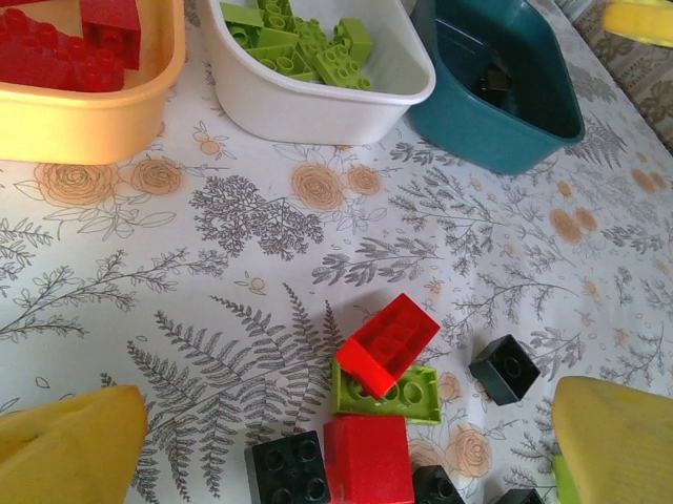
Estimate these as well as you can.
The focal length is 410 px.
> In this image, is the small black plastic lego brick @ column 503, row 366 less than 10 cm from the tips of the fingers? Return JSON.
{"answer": false}
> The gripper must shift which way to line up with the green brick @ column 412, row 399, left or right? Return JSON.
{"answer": "right"}
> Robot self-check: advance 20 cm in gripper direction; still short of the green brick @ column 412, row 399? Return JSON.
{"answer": false}
